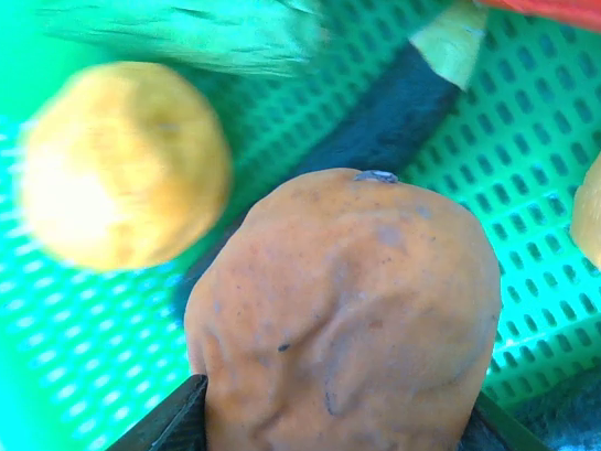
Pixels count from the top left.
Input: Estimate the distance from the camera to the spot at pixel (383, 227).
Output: 0.076 m
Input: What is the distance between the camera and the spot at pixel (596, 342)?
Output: 0.146 m
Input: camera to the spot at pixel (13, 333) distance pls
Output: 0.151 m
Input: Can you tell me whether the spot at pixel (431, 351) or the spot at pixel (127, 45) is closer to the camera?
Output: the spot at pixel (431, 351)
